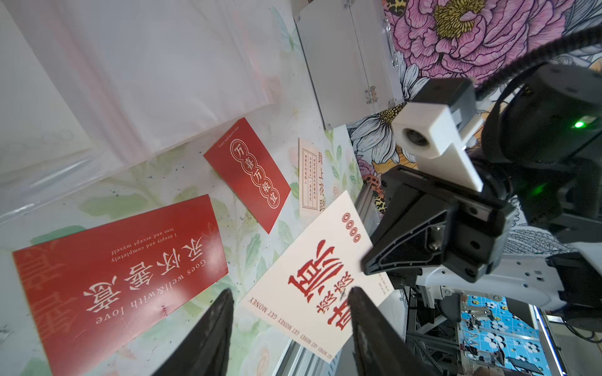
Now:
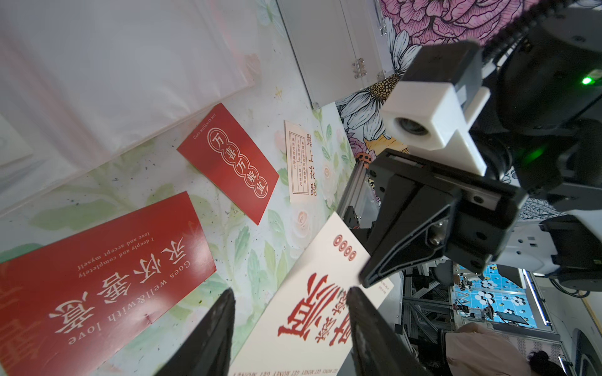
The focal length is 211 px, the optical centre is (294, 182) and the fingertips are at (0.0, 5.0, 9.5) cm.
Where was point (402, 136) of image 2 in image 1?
[408, 146]
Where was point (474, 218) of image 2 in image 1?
[469, 228]
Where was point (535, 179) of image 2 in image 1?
[538, 210]
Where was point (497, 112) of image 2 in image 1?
[500, 145]
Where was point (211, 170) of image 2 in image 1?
[231, 177]
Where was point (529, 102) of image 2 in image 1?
[529, 138]
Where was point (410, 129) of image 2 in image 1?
[415, 140]
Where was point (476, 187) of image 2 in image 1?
[472, 201]
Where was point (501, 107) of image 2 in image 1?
[503, 141]
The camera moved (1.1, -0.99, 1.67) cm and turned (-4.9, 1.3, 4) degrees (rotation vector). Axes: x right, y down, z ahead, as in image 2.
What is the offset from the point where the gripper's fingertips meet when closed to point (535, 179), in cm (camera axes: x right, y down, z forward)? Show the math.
Same point in image 1: (538, 210)
Lens distortion: small
With the camera's turn undone = (538, 210) rotated by (4.9, -1.3, -4) degrees = (527, 175)
Parallax in x = 527 - 535 = -8 px, too small to triangulate
Estimated depth ≈ 18.9 cm
Right of the camera = (x - centre x) * depth / focal length = (535 - 294) * 18.9 / 211 = 21.6 cm
Down from the camera = (y - centre y) * depth / focal length = (179 - 182) * 18.9 / 211 = -0.3 cm
From the fingertips = (right, down, depth) - fingertips = (21.6, -0.3, 18.9) - (0.0, 5.0, 9.5) = (21.6, -5.3, 9.4) cm
Between the fingers? no
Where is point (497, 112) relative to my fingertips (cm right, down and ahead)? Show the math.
Same point in image 1: (500, 145)
Lens distortion: small
With the camera's turn undone = (500, 145) rotated by (4.9, -1.3, -4) degrees = (491, 113)
Parallax in x = 491 - 497 = -6 px, too small to triangulate
Estimated depth ≈ 17.3 cm
Right of the camera ≈ 16.7 cm
Down from the camera ≈ -5.3 cm
From the fingertips = (right, down, depth) - fingertips = (16.7, -5.3, 17.3) - (0.0, 5.0, 9.5) = (16.7, -10.3, 7.8) cm
Between the fingers? no
